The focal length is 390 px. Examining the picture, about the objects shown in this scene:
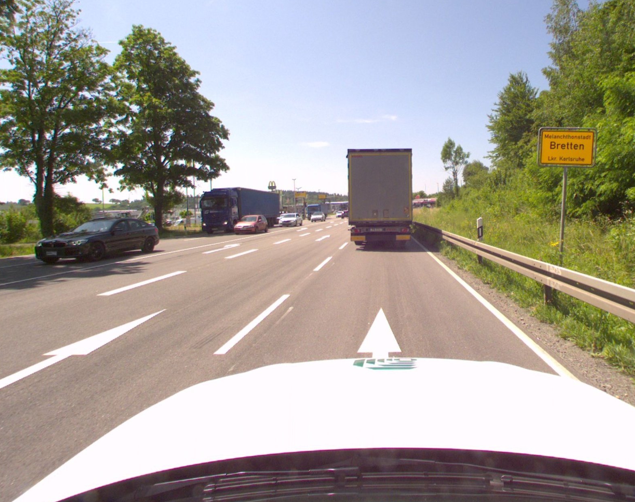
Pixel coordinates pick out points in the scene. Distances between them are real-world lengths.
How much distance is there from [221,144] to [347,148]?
26950mm

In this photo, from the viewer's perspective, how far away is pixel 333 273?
32.6ft

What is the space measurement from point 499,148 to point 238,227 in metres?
29.8

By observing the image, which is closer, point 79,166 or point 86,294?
point 86,294

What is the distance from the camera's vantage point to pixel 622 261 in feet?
21.7

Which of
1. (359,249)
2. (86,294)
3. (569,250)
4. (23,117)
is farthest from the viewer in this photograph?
(23,117)

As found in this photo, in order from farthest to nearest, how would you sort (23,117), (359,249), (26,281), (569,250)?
1. (23,117)
2. (359,249)
3. (26,281)
4. (569,250)

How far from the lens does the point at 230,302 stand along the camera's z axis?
7235 mm

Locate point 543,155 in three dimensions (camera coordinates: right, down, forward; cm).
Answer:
(405, -165, 634)

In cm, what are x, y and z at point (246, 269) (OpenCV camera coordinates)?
(-180, 47, 1128)

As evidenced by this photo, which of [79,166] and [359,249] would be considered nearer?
[359,249]

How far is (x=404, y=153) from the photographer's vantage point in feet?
47.9

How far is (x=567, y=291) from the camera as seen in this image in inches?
174

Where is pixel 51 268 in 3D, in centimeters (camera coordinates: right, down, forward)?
(-792, 44, 1360)

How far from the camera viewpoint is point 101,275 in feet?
37.0

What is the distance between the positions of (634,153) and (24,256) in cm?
2432

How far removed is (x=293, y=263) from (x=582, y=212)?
9.50 m

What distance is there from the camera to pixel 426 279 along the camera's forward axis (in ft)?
28.2

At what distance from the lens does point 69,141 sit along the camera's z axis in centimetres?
3136

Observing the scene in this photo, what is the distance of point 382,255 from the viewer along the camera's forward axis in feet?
44.4

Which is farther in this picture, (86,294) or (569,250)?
(569,250)

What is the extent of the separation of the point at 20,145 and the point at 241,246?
74.9 feet

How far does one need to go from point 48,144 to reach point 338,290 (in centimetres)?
3149
